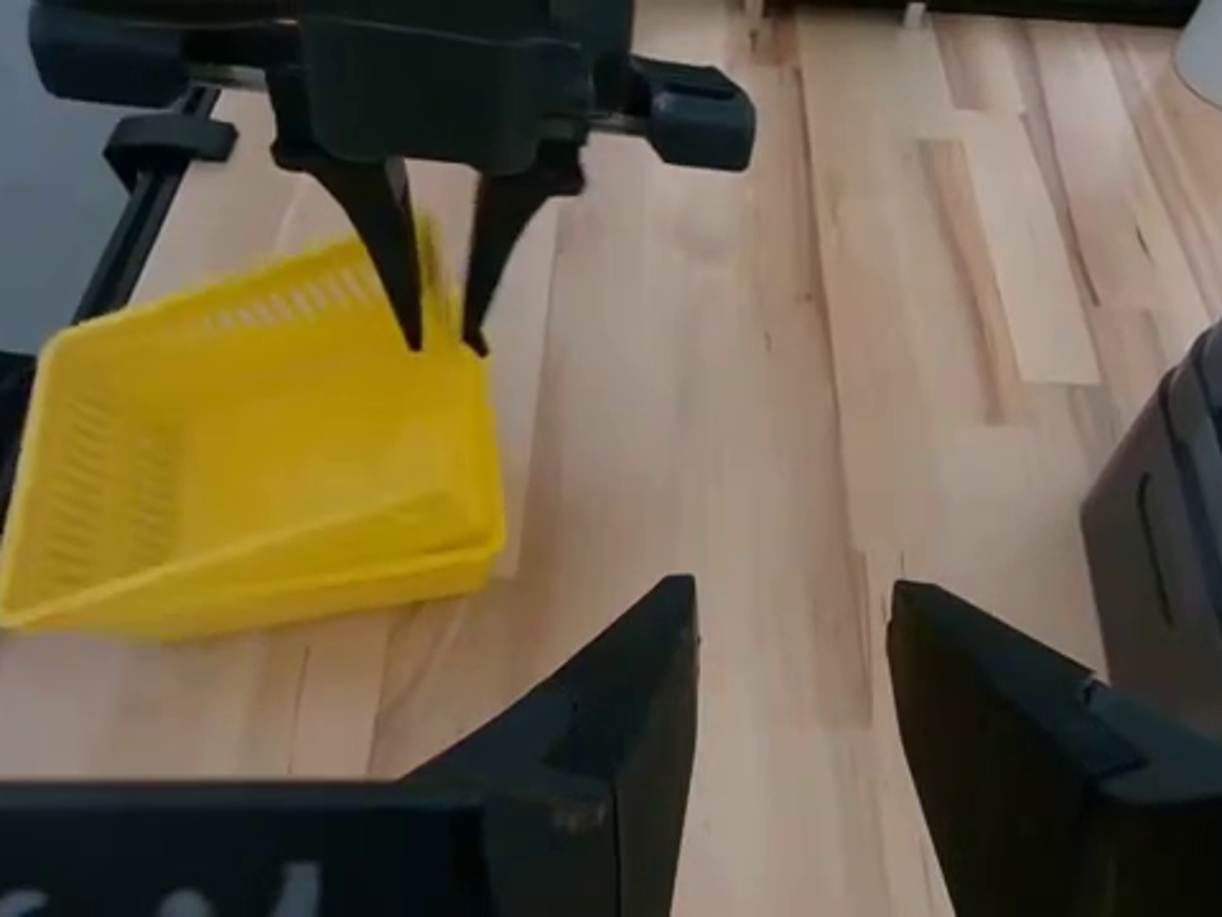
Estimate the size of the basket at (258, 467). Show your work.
Physical size ≈ 15.6 cm
Edge pixels: (19, 481), (488, 400)
Size in the image = √((488 − 19)² + (481 − 400)²) = 476 px
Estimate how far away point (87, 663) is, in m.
0.299
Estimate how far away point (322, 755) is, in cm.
29.1
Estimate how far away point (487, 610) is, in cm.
32.3
